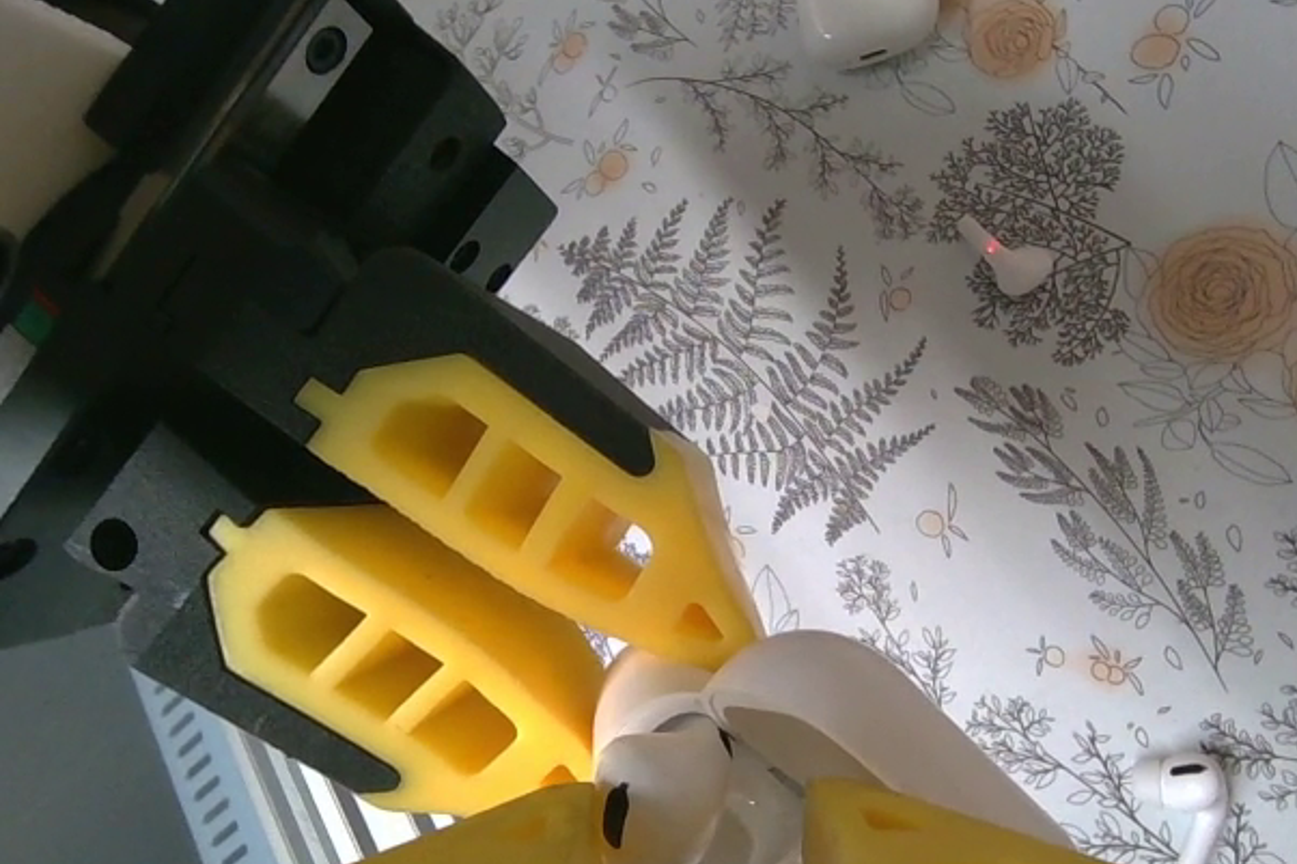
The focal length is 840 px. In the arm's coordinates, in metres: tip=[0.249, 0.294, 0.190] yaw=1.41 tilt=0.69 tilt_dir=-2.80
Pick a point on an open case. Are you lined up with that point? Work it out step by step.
Open case: at (905, 737)
Where the gripper would land if it went straight down: (706, 819)
Offset right in the picture: about 0.022 m
Offset up in the picture: about 0.009 m
Picture right, in the arm's axes = (cos(yaw), sin(yaw)) = (cos(1.41), sin(1.41)) = (0.160, 0.987)
Picture up, in the arm's axes = (-sin(yaw), cos(yaw)) = (-0.987, 0.160)
Move = offset right * picture right + offset up * picture up = 0.022 * (0.160, 0.987) + 0.009 * (-0.987, 0.160) = (-0.005, 0.023) m
Goal = tip + move = (0.249, 0.294) + (-0.005, 0.023) = (0.244, 0.317) m
Distance to move = sqrt((-0.005)^2 + 0.023^2) = 0.024 m
Lined up (within 0.02 m)? 0.024 >= 0.02, so no
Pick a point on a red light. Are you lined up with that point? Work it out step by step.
Red light: at (992, 248)
Where the gripper would land if it went straight down: (706, 819)
Offset right in the picture: about 0.031 m
Offset up in the picture: about 0.132 m
Picture right, in the arm's axes = (cos(yaw), sin(yaw)) = (cos(1.41), sin(1.41)) = (0.160, 0.987)
Picture up, in the arm's axes = (-sin(yaw), cos(yaw)) = (-0.987, 0.160)
Move = offset right * picture right + offset up * picture up = 0.031 * (0.160, 0.987) + 0.132 * (-0.987, 0.160) = (-0.125, 0.052) m
Goal = tip + move = (0.249, 0.294) + (-0.125, 0.052) = (0.124, 0.346) m
Distance to move = sqrt((-0.125)^2 + 0.052^2) = 0.135 m
Lined up (within 0.02 m)? 0.135 >= 0.02, so no
